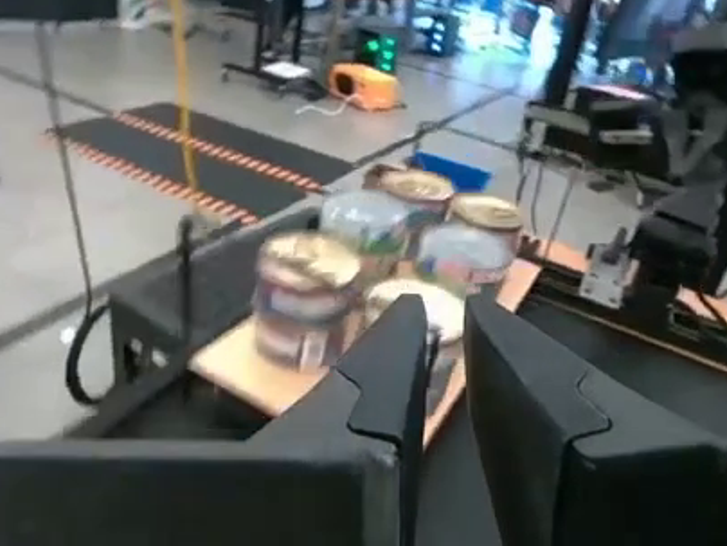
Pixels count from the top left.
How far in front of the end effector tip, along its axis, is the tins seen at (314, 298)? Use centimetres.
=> 31.8 cm
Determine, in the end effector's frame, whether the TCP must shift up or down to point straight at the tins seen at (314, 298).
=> down
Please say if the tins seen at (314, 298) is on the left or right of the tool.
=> left
